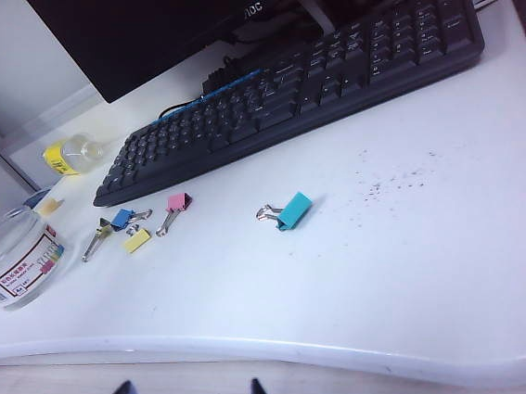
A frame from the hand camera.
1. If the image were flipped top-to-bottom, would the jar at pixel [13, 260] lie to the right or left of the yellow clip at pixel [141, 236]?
Left
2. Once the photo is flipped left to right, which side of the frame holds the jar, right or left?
Right
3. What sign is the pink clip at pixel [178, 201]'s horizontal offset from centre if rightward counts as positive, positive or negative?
Negative
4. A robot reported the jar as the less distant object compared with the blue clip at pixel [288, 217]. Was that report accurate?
No
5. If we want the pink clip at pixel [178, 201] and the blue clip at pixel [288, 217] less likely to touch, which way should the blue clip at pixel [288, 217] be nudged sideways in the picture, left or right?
Right
